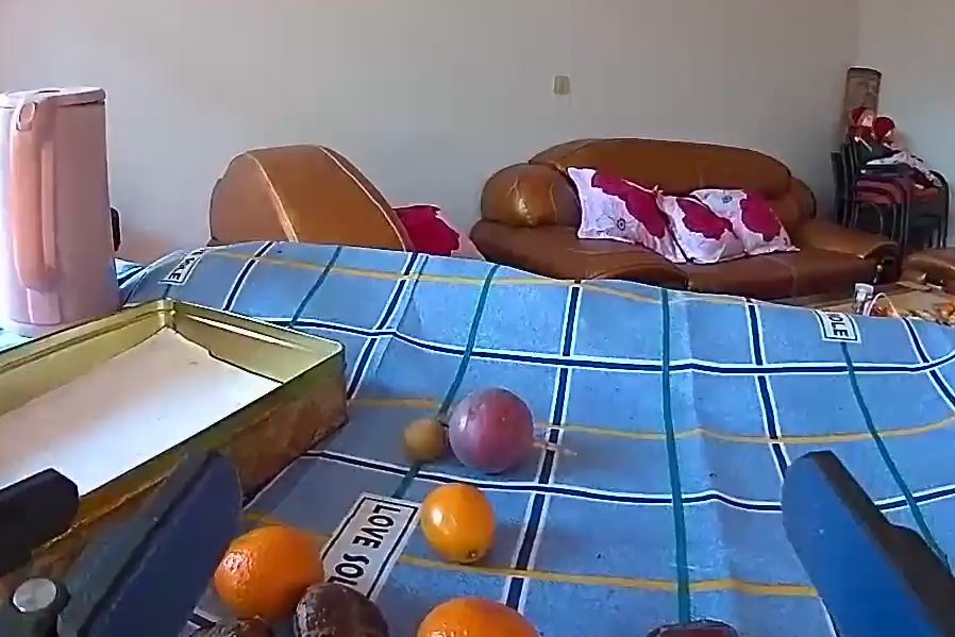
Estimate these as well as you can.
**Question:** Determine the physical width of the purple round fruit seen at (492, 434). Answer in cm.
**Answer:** 5.0 cm

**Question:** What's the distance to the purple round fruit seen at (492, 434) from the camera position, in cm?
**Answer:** 36.2 cm

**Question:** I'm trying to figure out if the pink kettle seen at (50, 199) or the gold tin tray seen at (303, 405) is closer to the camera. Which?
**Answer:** the gold tin tray

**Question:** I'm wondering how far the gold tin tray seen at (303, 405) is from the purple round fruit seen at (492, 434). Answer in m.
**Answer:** 0.117 m

